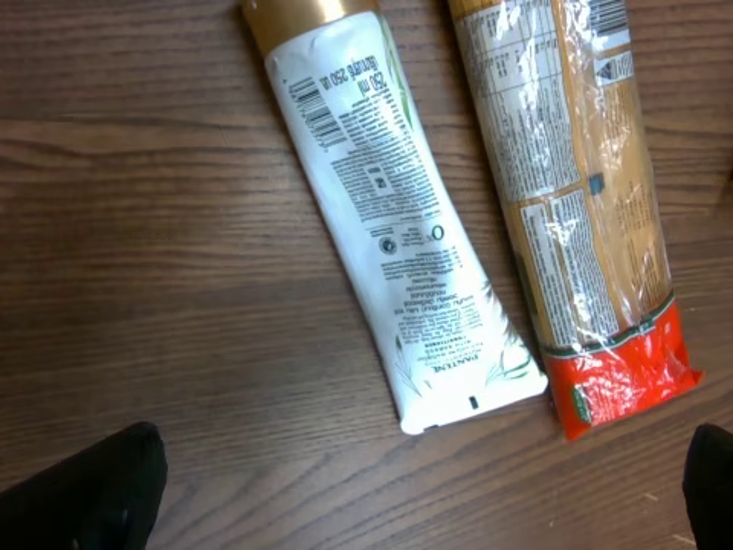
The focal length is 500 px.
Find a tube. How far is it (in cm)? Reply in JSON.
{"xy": [457, 361], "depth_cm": 22.4}
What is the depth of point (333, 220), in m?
0.21
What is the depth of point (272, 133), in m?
0.21
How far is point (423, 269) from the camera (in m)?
0.21
